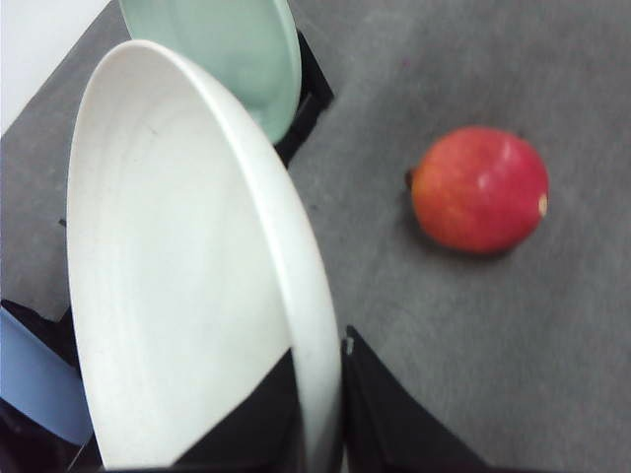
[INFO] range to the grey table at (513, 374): 27 cm.
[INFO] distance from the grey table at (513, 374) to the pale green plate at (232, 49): 33 cm.
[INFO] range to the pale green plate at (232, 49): 38 cm.
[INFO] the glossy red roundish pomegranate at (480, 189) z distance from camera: 26 cm.
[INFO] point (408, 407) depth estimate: 9 cm.
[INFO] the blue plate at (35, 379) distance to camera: 34 cm.
